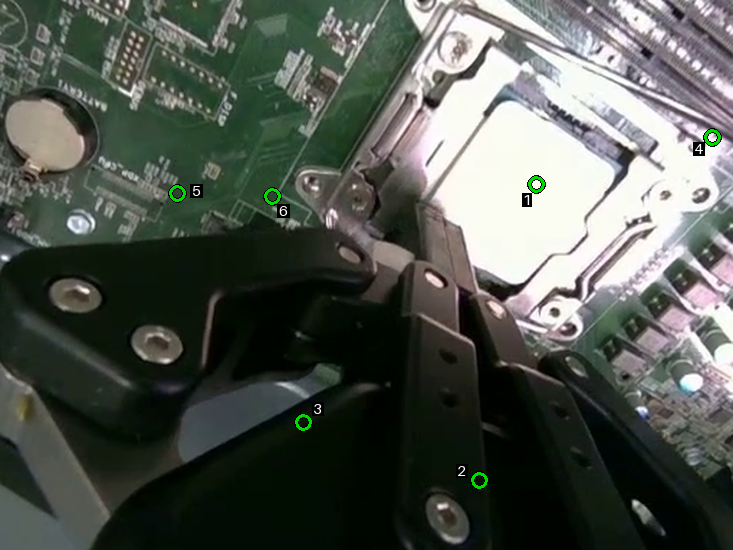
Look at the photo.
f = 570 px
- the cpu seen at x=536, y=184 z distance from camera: 5.9 inches
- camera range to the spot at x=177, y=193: 6.5 inches
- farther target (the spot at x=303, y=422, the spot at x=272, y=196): the spot at x=272, y=196
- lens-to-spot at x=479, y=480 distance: 2.8 inches
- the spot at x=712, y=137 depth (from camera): 5.9 inches
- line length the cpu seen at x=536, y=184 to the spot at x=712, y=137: 1.9 inches
